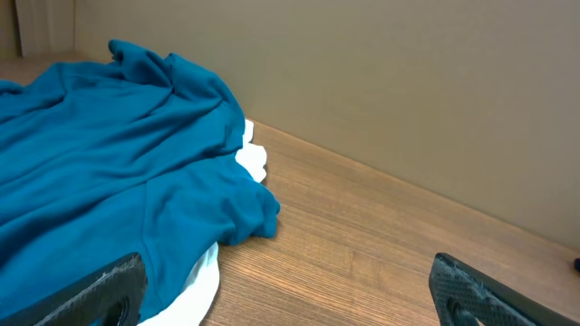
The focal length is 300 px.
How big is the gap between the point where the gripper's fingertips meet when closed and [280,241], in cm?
26.4

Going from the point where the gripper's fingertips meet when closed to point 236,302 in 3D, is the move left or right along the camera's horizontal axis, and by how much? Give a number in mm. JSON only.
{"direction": "left", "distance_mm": 49}

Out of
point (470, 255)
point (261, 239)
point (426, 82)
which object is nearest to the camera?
point (261, 239)

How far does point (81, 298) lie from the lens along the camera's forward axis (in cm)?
6.6

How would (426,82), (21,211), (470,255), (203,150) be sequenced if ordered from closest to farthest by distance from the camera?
(21,211)
(203,150)
(470,255)
(426,82)

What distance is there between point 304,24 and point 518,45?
0.352 meters

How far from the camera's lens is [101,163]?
0.317 meters

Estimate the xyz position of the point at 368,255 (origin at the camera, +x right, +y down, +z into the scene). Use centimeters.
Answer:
(10.2, 12.1, 38.6)

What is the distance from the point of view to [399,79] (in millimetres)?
530

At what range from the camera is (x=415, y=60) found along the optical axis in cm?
50.7

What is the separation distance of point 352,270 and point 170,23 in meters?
0.536

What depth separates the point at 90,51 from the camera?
2.017 feet

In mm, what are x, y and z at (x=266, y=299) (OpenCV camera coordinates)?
(-23, 130, 281)

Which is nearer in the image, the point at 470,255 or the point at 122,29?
the point at 470,255

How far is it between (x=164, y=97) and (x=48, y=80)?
0.158 metres

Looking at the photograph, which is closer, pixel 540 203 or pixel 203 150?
pixel 203 150

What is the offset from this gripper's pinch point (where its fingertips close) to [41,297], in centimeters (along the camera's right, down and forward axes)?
(-16.4, 5.5, 9.8)

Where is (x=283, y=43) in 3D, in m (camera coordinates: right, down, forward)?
(-0.014, -0.220, 0.534)

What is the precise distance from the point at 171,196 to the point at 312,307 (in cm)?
18.1

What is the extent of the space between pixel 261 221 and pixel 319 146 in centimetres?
33.0

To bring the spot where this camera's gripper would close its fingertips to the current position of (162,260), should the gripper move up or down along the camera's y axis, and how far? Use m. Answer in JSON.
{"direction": "down", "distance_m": 0.048}

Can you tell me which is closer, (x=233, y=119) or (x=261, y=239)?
(x=261, y=239)

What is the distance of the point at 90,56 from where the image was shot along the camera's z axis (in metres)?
0.622

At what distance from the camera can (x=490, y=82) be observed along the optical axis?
50.5 cm

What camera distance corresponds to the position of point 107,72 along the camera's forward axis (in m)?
0.530

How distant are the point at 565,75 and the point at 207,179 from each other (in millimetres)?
589

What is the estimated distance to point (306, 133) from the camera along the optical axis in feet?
2.026
